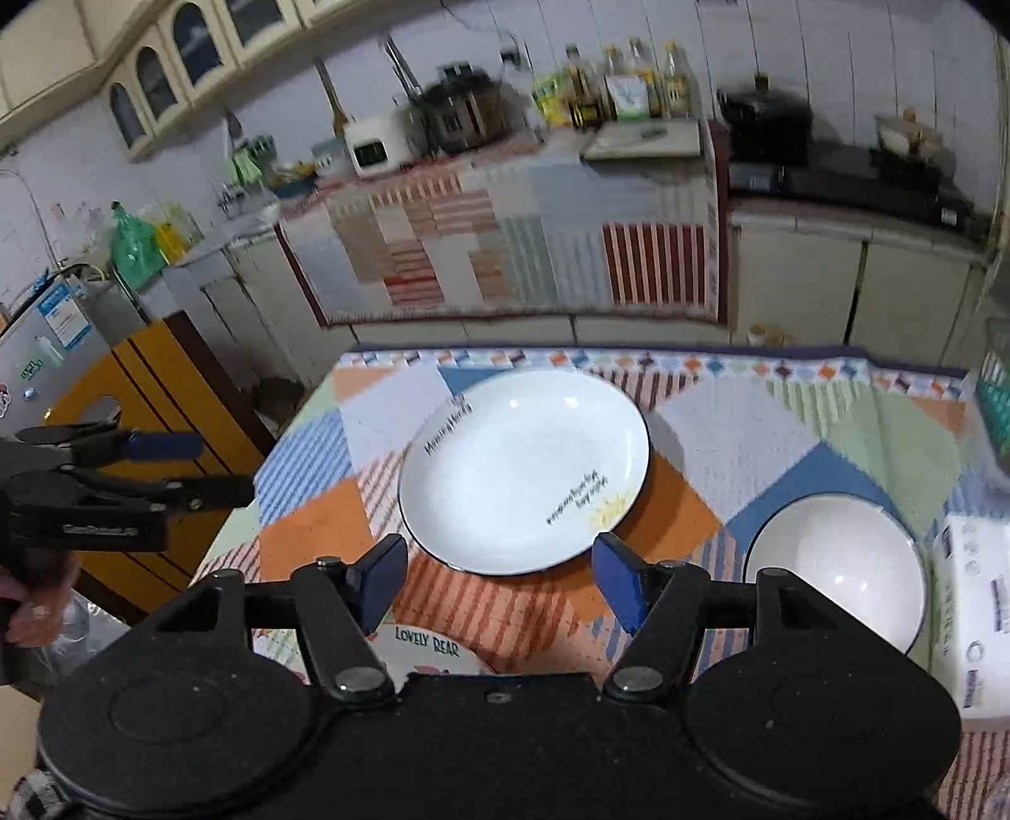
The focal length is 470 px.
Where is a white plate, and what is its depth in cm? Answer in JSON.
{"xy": [531, 462], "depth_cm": 39.7}
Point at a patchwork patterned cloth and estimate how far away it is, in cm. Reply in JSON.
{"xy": [513, 226], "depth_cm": 113.8}
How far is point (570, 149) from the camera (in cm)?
100.3
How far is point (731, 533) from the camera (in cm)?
30.4
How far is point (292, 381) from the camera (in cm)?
209.1
